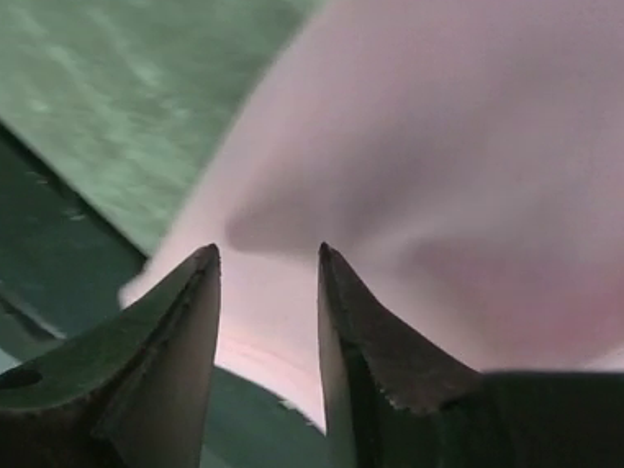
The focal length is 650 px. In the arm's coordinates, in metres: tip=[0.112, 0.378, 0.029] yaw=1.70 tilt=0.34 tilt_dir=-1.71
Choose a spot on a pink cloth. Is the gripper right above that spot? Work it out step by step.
Pink cloth: at (533, 115)
Where the gripper would land: (288, 215)
Gap right in the image ≈ 0.048 m
Gap up in the image ≈ 0.045 m
Image right, in the arm's axes = (cos(yaw), sin(yaw)) = (cos(1.70), sin(1.70)) = (-0.129, 0.992)
Image up, in the arm's axes = (-sin(yaw), cos(yaw)) = (-0.992, -0.129)
Move = gap right × image right + gap up × image up = 0.048 × (-0.129, 0.992) + 0.045 × (-0.992, -0.129) = (-0.051, 0.042) m
Target = tip + move = (0.112, 0.378) + (-0.051, 0.042) = (0.061, 0.420) m
Distance to move = √((-0.051)² + 0.042²) = 0.066 m
Lined up (within 0.02 m)? 0.066 ≥ 0.02, so no
